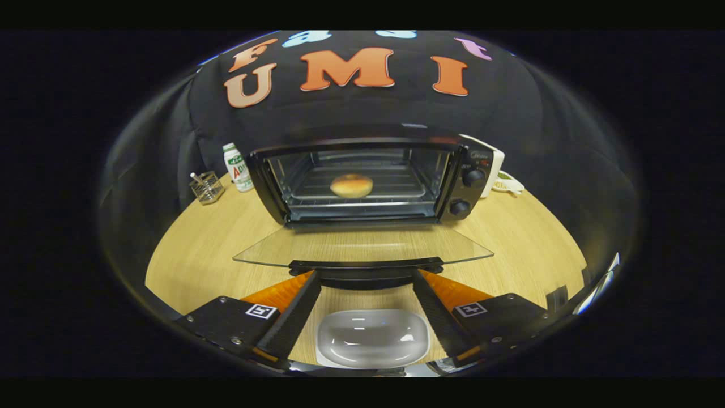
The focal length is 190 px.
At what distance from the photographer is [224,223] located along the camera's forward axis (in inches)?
15.01

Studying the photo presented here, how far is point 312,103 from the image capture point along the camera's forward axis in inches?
25.23

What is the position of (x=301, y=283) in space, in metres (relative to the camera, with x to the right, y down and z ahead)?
(-0.052, 0.065, 0.129)

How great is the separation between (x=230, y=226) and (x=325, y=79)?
0.711 metres

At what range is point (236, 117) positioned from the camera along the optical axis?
0.644 metres

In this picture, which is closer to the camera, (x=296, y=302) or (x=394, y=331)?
(x=296, y=302)

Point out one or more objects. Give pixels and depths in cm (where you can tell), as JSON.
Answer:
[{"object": "toaster oven", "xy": [459, 189], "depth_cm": 26.9}, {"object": "door handle", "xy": [365, 264]}, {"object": "table", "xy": [199, 255]}, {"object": "empty white dish", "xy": [371, 338], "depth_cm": 18.2}]

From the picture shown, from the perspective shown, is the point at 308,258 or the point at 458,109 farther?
the point at 458,109

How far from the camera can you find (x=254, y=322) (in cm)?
6.1

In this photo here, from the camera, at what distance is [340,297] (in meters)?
0.245

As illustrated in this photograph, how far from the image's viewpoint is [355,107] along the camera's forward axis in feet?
2.167

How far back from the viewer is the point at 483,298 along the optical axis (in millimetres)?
87

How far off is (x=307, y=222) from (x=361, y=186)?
127 millimetres

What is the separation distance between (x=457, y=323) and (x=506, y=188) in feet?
1.908

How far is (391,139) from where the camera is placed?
234 mm

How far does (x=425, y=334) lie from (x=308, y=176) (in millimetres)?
404

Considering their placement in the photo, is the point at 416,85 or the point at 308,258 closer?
the point at 308,258

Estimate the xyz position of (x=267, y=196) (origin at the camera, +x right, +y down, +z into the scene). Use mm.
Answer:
(-169, -30, 281)
